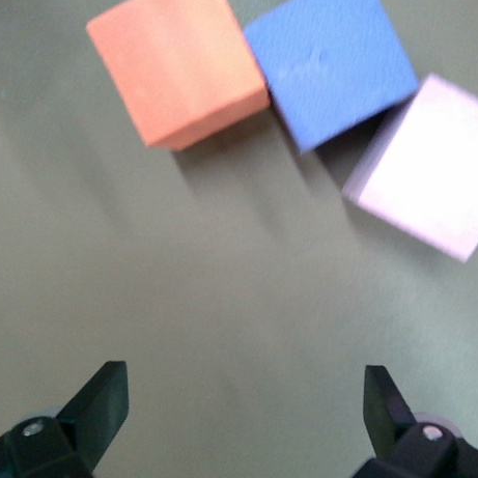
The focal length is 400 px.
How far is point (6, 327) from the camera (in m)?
0.27
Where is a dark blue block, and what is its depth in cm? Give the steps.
Position in the image: (329, 53)
Edge pixels: (270, 90), (390, 24)
Apparent span = √((390 − 270)² + (90 − 24)²) = 137 px
Real span ≈ 5.8 cm
Depth = focal length × real span / apparent span = 400 × 5.8 / 137 = 16.9 cm
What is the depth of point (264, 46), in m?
0.17
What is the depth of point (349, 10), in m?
0.17
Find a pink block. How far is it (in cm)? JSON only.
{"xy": [438, 172], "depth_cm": 18.1}
